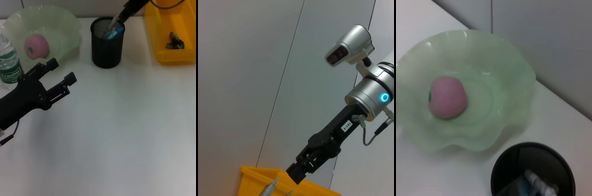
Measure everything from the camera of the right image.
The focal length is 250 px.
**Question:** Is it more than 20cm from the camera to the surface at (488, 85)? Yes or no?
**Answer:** yes

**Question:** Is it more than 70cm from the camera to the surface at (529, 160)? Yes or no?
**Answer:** no

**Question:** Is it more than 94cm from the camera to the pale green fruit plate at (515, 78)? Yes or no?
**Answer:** no

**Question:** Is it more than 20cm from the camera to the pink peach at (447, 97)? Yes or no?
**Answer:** yes

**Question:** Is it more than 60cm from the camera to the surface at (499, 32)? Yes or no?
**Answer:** no

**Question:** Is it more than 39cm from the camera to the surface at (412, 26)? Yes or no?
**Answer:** yes

